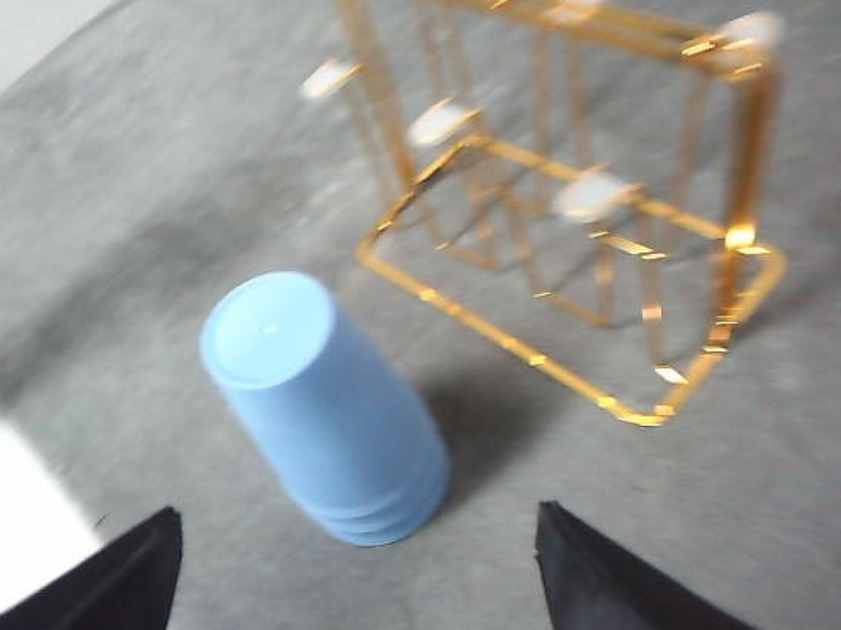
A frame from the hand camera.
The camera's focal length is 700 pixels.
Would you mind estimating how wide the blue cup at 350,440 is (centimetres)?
7 centimeters.
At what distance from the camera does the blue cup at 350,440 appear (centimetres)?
30 centimeters.
